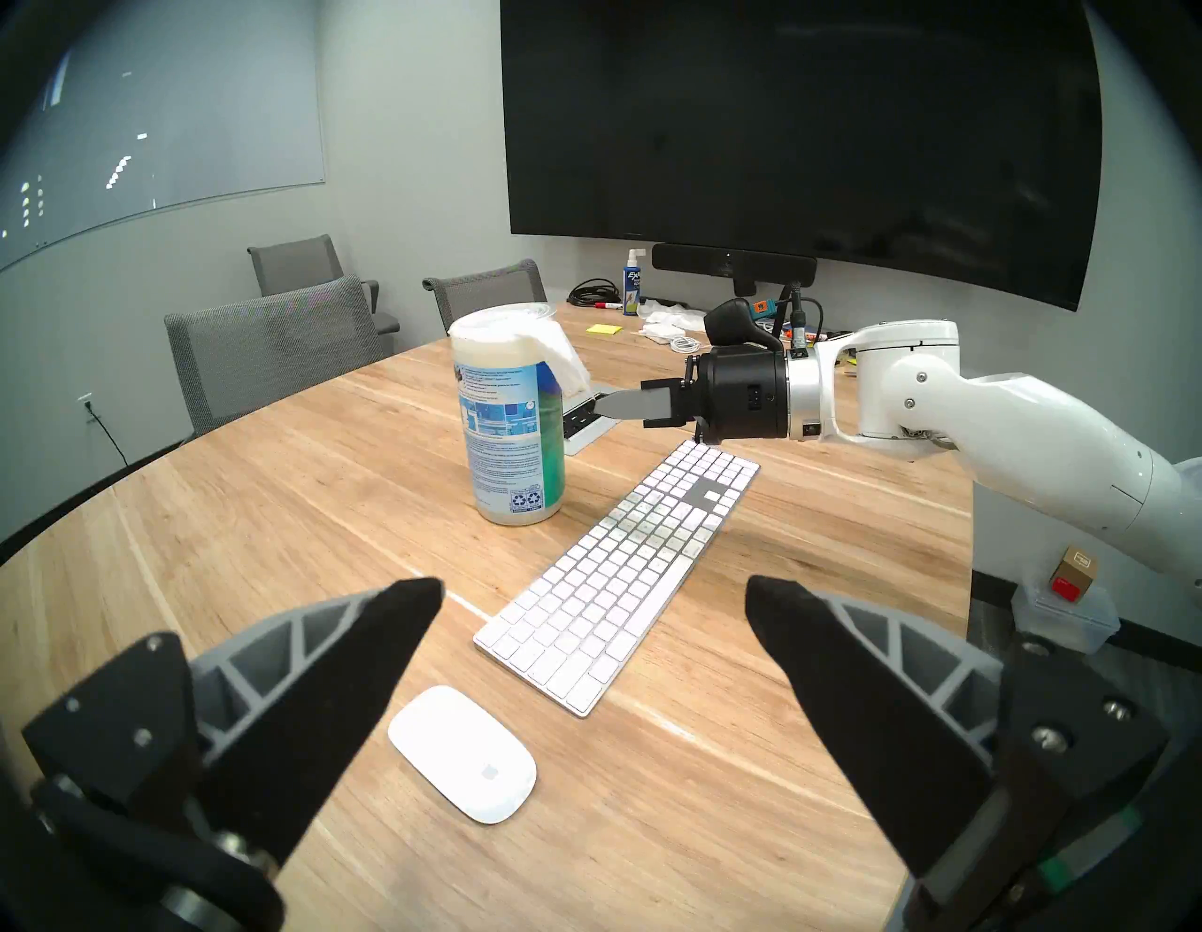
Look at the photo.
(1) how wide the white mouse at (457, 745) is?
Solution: approximately 5.7 cm
